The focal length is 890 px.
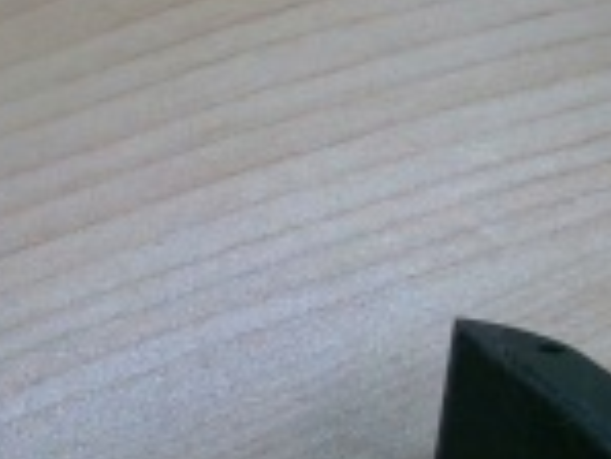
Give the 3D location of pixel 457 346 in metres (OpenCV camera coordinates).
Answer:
(0.014, 0.012, 0.092)

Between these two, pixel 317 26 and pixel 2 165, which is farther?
pixel 317 26

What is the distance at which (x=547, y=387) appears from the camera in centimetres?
7.8

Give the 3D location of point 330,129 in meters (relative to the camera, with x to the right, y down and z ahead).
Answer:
(0.003, -0.015, 0.143)

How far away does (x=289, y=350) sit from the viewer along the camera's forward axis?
0.119m

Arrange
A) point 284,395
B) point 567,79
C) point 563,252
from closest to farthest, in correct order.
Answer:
point 284,395, point 563,252, point 567,79

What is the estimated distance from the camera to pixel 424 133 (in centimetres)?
14.6

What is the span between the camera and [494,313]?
0.422 ft

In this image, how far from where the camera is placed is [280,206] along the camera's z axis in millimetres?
132

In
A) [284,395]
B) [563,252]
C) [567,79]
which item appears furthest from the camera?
[567,79]

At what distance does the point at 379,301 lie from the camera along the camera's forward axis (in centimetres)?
12.6

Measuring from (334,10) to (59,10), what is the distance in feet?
0.151

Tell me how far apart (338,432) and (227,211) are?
36 millimetres

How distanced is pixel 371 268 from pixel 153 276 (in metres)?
0.030

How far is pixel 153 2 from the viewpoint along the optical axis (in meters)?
0.154

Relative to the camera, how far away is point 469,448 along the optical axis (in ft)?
0.294

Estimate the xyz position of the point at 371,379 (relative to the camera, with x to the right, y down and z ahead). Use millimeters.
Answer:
(8, 19, 119)

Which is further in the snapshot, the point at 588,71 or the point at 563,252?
the point at 588,71

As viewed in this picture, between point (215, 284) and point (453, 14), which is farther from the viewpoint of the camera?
point (453, 14)

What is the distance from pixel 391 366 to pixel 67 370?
0.042 meters

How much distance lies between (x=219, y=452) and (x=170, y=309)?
0.021 meters

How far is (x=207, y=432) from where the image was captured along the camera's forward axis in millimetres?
109
